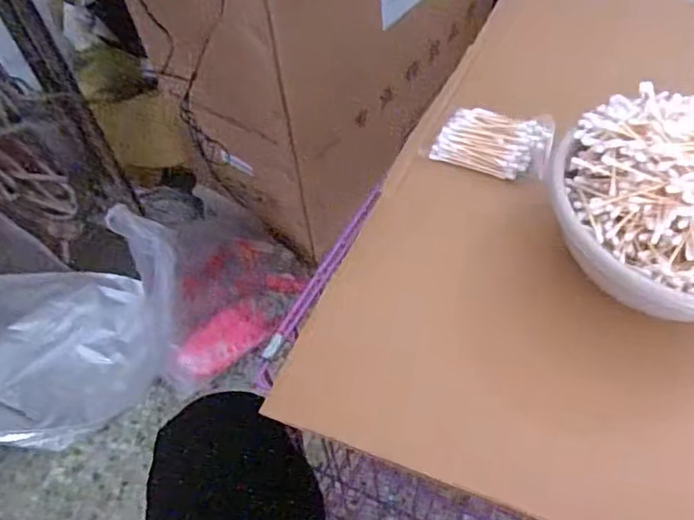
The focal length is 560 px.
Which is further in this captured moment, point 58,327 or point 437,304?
point 58,327

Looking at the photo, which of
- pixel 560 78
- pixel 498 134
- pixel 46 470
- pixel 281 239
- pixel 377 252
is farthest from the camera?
pixel 281 239

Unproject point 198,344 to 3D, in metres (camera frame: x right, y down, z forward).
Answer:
(-0.231, 0.142, 0.949)

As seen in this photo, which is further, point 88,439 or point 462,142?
point 88,439

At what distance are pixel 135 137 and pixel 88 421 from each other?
53.4cm

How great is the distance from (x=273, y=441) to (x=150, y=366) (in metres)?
0.565

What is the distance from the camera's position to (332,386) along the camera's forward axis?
0.518m

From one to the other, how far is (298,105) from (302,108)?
0.59 inches

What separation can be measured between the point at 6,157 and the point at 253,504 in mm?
718

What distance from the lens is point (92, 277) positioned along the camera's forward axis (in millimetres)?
1110

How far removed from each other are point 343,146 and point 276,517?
700 mm

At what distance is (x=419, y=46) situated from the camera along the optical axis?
3.716ft

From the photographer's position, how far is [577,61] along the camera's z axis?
60.4cm

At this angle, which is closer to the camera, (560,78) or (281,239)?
(560,78)

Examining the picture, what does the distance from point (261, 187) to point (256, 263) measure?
0.469 feet

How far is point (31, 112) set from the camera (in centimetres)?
88.9

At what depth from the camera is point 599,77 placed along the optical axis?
0.590 meters

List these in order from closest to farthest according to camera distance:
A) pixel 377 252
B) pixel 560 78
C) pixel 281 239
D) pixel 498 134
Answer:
pixel 498 134 → pixel 377 252 → pixel 560 78 → pixel 281 239

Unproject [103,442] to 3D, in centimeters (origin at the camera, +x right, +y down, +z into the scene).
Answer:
(-38.6, 30.2, 96.0)

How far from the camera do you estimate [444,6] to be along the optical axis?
115.0 centimetres

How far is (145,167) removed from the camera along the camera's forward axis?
47.38 inches

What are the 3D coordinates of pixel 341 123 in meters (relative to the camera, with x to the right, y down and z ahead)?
(0.000, -0.234, 1.030)

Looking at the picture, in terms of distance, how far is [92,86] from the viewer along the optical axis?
1.208 metres
